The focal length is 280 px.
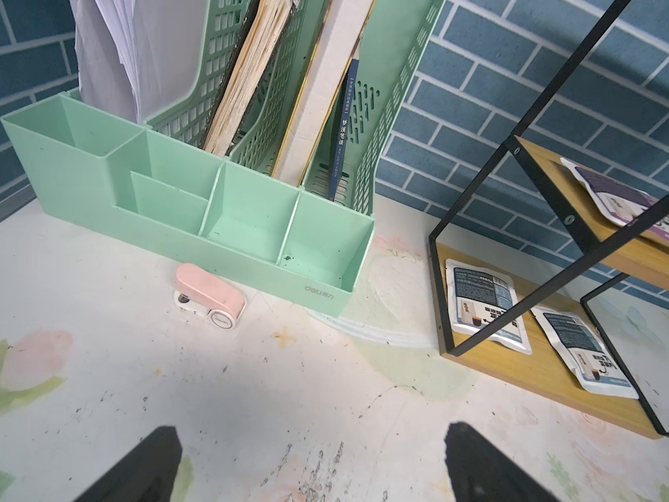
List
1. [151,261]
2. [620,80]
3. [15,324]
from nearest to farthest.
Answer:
[15,324], [151,261], [620,80]

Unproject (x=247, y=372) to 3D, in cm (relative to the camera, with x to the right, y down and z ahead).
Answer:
(-7.7, 10.1, 23.6)

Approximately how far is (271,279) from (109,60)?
0.859 ft

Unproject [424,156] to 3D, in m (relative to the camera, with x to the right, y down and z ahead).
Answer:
(0.156, -0.154, 0.522)

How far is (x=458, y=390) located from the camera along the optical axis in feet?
1.00

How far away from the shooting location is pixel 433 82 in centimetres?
45.0

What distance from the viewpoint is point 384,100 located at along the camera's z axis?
465mm

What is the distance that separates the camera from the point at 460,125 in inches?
19.11

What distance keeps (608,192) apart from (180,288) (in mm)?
390

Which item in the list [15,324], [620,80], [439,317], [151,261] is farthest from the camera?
[620,80]

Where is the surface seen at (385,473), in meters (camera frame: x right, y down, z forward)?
(0.041, 0.172, 0.226)

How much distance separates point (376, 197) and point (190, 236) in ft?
1.14

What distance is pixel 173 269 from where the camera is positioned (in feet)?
0.90

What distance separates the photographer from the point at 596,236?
0.710 ft

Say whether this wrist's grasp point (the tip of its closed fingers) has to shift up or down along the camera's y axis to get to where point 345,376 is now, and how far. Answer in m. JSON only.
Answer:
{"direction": "down", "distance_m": 0.058}

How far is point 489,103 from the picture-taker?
46.3 centimetres

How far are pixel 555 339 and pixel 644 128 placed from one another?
0.33 m

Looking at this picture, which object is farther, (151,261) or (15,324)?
(151,261)

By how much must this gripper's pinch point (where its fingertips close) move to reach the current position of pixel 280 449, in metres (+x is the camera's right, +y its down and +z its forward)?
(-0.034, 0.088, 0.116)

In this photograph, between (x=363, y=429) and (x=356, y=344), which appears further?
(x=356, y=344)

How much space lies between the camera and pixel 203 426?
19.8 centimetres

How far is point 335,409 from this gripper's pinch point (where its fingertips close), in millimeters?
170

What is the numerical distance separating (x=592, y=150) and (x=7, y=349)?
74.8cm

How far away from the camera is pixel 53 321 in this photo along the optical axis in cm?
20.5

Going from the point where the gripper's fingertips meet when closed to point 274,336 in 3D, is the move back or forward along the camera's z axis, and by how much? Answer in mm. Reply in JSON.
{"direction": "forward", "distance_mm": 176}

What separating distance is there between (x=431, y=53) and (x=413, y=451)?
0.47 metres
